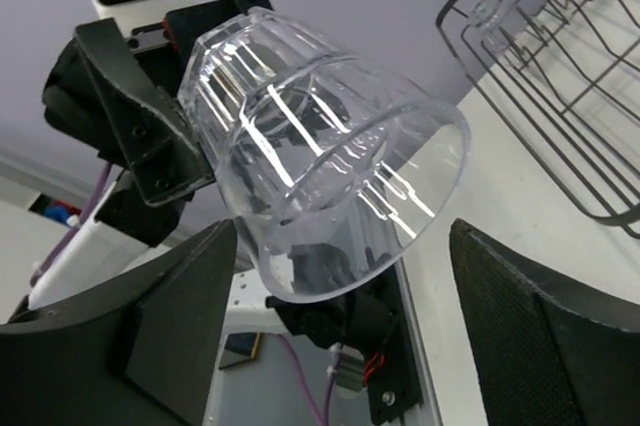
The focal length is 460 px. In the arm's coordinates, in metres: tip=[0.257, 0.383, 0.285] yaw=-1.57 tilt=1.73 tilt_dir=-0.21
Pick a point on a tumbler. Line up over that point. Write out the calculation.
Tumbler: pixel (324, 152)
Going straight down, the gripper lands at: (340, 220)
Gap right in the image ≈ 0.023 m (measured in the arm's xy plane; from this camera angle, the point appears left of the landing spot)
Gap up in the image ≈ -0.007 m (measured in the arm's xy plane; from this camera angle, the point appears above the landing spot)
Image right, in the arm's axes = (cos(yaw), sin(yaw)) = (cos(-1.57), sin(-1.57)) = (0.001, -1.000)
Image up, in the arm's axes = (-sin(yaw), cos(yaw)) = (1.000, 0.001)
Move = gap right · image right + gap up · image up = 0.023 · (0.001, -1.000) + (-0.007) · (1.000, 0.001) = (-0.007, -0.023) m
Target = tip + move = (0.257, 0.383) + (-0.007, -0.023) = (0.250, 0.360) m
Distance to move = √((-0.007)² + (-0.023)²) = 0.024 m
Already lined up (within 0.02 m)? 0.024 ≥ 0.02, so no
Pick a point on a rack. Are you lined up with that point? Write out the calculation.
Rack: pixel (591, 77)
Going straight down, the gripper lands at: (340, 220)
Gap right in the image ≈ 0.078 m
Gap up in the image ≈ 0.317 m
Image right, in the arm's axes = (cos(yaw), sin(yaw)) = (cos(-1.57), sin(-1.57)) = (0.001, -1.000)
Image up, in the arm's axes = (-sin(yaw), cos(yaw)) = (1.000, 0.001)
Move = gap right · image right + gap up · image up = 0.078 · (0.001, -1.000) + 0.317 · (1.000, 0.001) = (0.317, -0.078) m
Target = tip + move = (0.257, 0.383) + (0.317, -0.078) = (0.574, 0.305) m
Distance to move = √(0.317² + (-0.078)²) = 0.326 m
Lined up (within 0.02 m)? 0.326 ≥ 0.02, so no
